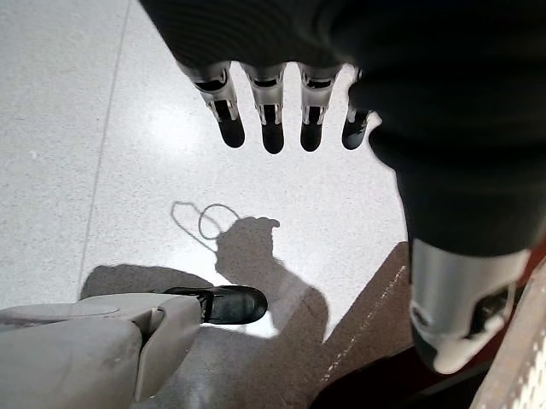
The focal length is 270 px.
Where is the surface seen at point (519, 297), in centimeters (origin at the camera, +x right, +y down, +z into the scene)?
(24.9, 8.1, 27.6)

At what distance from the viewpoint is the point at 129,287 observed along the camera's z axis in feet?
1.531

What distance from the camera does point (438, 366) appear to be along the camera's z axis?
0.092m

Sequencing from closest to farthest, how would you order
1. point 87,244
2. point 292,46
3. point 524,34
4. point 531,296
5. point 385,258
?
point 524,34, point 292,46, point 531,296, point 87,244, point 385,258

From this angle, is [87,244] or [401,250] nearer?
[87,244]

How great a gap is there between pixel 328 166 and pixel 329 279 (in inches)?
9.55

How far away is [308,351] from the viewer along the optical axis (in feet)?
1.682

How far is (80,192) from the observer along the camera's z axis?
47.3cm

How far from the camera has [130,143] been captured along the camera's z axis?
1.655ft

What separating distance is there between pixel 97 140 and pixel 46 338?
42.7 centimetres

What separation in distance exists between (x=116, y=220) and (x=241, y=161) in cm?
25.4

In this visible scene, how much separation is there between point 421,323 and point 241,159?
0.500 meters

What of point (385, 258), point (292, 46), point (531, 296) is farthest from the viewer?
point (385, 258)

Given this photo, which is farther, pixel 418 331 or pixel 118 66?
pixel 118 66

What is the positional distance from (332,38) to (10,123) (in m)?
0.648

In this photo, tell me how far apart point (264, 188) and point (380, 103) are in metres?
0.489

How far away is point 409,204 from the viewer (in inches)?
2.68

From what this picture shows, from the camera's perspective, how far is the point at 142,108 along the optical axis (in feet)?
1.706

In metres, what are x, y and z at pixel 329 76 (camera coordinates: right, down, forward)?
(0.022, -0.064, 0.118)

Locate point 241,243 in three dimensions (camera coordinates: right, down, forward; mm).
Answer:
(-74, 46, 520)

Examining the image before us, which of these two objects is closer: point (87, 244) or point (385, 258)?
point (87, 244)

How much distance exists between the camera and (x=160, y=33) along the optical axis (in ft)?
0.250

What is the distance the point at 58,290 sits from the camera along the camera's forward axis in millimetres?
442
